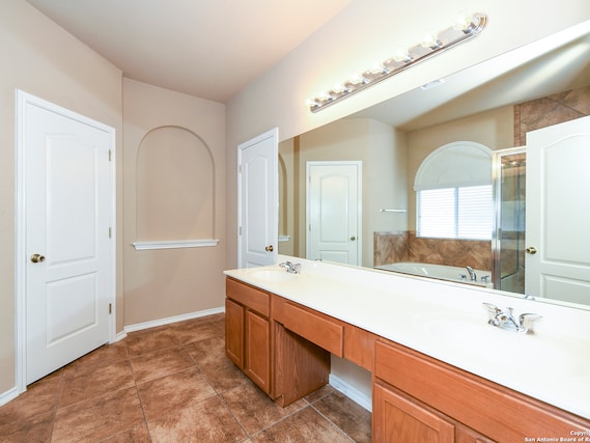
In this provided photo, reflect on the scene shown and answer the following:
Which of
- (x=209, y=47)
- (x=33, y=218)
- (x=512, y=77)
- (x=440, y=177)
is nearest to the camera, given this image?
(x=512, y=77)

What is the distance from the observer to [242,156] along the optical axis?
10.2 feet

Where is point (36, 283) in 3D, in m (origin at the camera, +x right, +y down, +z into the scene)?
(-1.94, 0.47, 1.93)

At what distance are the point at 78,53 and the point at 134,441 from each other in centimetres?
291

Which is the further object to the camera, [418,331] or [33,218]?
[33,218]

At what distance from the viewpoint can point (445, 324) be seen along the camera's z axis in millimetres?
1185

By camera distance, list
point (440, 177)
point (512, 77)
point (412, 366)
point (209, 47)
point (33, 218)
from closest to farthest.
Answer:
point (412, 366)
point (512, 77)
point (440, 177)
point (33, 218)
point (209, 47)

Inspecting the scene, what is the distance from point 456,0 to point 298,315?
177 centimetres

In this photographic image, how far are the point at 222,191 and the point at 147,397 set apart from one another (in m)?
2.34

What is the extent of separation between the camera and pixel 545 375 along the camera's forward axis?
2.57ft

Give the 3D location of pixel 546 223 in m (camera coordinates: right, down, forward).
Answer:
(1.01, 0.01, 1.14)

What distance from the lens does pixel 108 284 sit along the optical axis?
2.55m

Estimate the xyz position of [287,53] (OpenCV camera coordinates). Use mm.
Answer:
(-72, -1521, 2449)

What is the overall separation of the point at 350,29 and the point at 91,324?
10.6 ft

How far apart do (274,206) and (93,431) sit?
1965 millimetres

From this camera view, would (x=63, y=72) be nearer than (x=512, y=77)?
No

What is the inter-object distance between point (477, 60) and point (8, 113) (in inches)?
110

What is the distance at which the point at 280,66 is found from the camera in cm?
254

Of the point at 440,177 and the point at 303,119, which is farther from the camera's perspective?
the point at 303,119

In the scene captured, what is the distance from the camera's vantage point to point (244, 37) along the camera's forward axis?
223cm

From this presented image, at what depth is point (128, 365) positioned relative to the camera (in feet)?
7.17

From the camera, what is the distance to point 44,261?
6.51 feet

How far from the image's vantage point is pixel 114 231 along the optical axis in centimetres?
259
